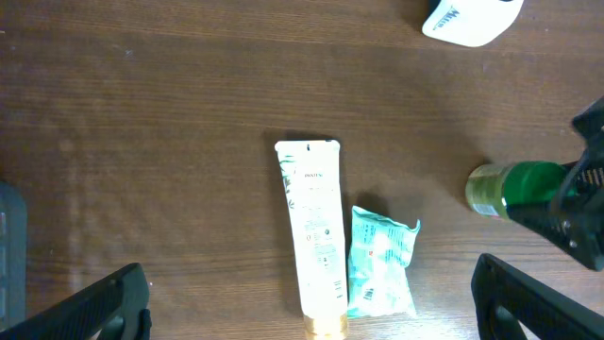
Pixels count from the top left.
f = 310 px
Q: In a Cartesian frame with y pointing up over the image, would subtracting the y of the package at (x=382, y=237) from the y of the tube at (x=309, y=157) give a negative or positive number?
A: positive
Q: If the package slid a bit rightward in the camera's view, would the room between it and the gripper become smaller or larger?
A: larger
